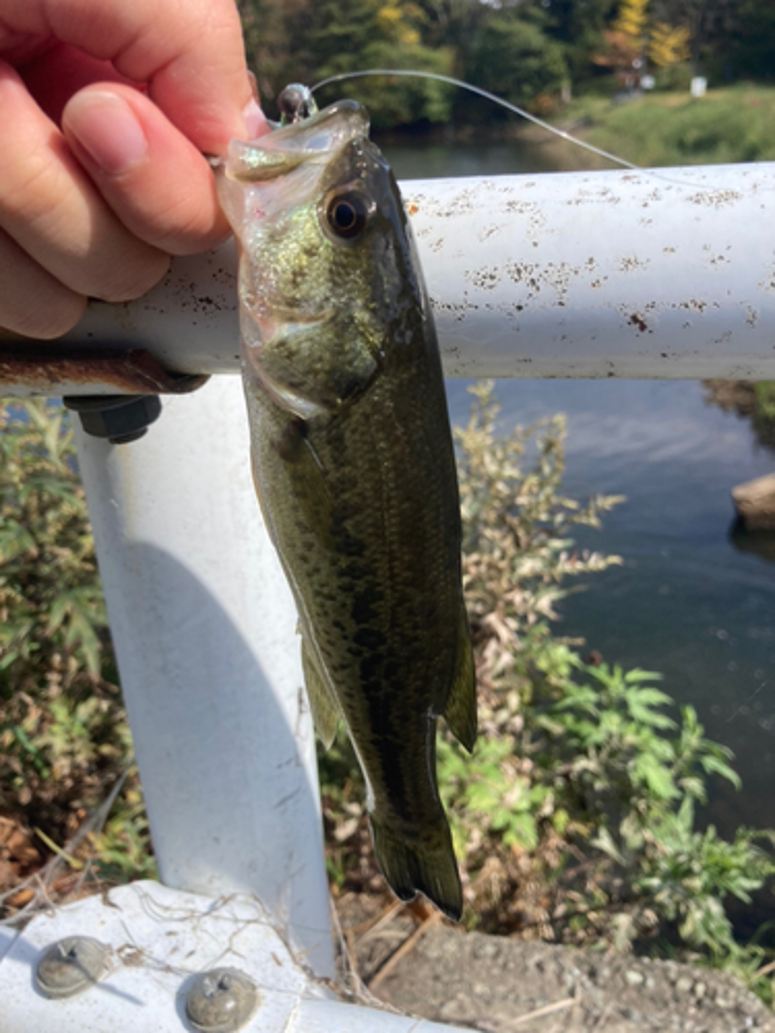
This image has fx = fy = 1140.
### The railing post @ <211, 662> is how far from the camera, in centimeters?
38.4 cm

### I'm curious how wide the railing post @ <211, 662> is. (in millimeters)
60 mm

